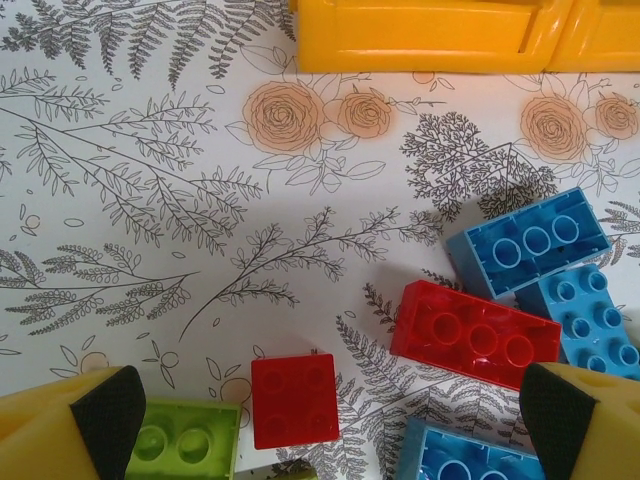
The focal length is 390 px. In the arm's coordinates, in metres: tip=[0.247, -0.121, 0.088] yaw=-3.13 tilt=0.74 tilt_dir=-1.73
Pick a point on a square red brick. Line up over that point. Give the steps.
Square red brick: pixel (294, 400)
Spot straight below the gripper: (308, 371)
Gap right in the image ≈ -0.005 m
Gap up in the image ≈ -0.010 m
Image right, in the arm's axes = (cos(yaw), sin(yaw)) = (cos(-3.13), sin(-3.13)) = (-1.000, -0.012)
Image up, in the arm's axes = (-sin(yaw), cos(yaw)) = (0.012, -1.000)
Move = gap right · image right + gap up · image up = -0.005 · (-1.000, -0.012) + (-0.010) · (0.012, -1.000) = (0.005, 0.010) m
Goal = tip + move = (0.247, -0.121) + (0.005, 0.010) = (0.252, -0.111) m
Distance to move = √(0.005² + 0.010²) = 0.011 m
Lined up to begin with (within 0.02 m)? 0.011 < 0.02, so yes
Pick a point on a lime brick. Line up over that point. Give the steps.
Lime brick: pixel (185, 440)
Spot straight below the gripper: (308, 371)
Gap right in the image ≈ -0.045 m
Gap up in the image ≈ -0.025 m
Image right, in the arm's axes = (cos(yaw), sin(yaw)) = (cos(-3.13), sin(-3.13)) = (-1.000, -0.012)
Image up, in the arm's axes = (-sin(yaw), cos(yaw)) = (0.012, -1.000)
Move = gap right · image right + gap up · image up = -0.045 · (-1.000, -0.012) + (-0.025) · (0.012, -1.000) = (0.045, 0.026) m
Goal = tip + move = (0.247, -0.121) + (0.045, 0.026) = (0.292, -0.095) m
Distance to move = √(0.045² + 0.026²) = 0.052 m
Lined up to begin with (within 0.02 m)? 0.052 ≥ 0.02, so no
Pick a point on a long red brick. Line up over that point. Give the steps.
Long red brick: pixel (475, 335)
Spot straight below the gripper: (308, 371)
Gap right in the image ≈ 0.070 m
Gap up in the image ≈ 0.012 m
Image right, in the arm's axes = (cos(yaw), sin(yaw)) = (cos(-3.13), sin(-3.13)) = (-1.000, -0.012)
Image up, in the arm's axes = (-sin(yaw), cos(yaw)) = (0.012, -1.000)
Move = gap right · image right + gap up · image up = 0.070 · (-1.000, -0.012) + 0.012 · (0.012, -1.000) = (-0.070, -0.013) m
Goal = tip + move = (0.247, -0.121) + (-0.070, -0.013) = (0.177, -0.134) m
Distance to move = √((-0.070)² + (-0.013)²) = 0.071 m
Lined up to begin with (within 0.02 m)? 0.071 ≥ 0.02, so no
